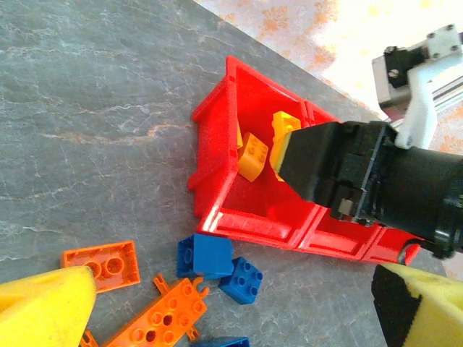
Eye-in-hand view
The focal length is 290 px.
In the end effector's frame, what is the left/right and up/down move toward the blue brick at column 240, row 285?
0.008 m right, then 0.131 m down.
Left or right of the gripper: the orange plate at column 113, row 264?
Left.
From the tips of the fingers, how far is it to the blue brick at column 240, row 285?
0.177 m.
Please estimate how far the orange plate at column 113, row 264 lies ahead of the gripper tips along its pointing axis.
0.090 m.
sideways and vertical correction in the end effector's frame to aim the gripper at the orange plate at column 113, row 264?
0.088 m left, then 0.080 m down.
